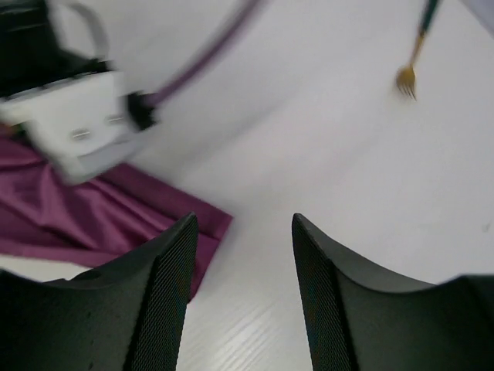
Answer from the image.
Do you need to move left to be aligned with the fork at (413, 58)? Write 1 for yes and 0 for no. 0
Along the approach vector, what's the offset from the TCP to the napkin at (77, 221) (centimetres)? 6.7 cm.
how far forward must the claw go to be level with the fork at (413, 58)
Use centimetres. 28.5 cm.
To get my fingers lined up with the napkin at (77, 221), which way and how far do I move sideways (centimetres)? Left 15.3 cm.
